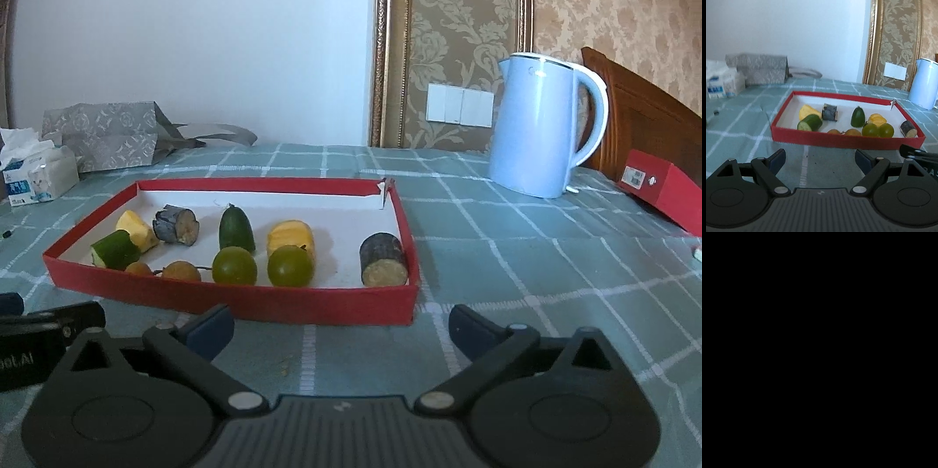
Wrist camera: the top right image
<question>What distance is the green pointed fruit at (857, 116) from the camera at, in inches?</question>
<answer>It's 11.3 inches away.</answer>
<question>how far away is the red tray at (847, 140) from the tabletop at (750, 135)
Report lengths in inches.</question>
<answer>Around 7.2 inches.</answer>
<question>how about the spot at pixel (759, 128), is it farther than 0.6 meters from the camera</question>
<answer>No</answer>
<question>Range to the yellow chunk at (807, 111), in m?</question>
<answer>Roughly 0.283 meters from the viewpoint.</answer>
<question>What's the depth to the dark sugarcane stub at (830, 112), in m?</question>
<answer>0.287 meters, roughly.</answer>
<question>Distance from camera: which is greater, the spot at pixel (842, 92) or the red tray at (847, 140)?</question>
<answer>The spot at pixel (842, 92) is farther.</answer>
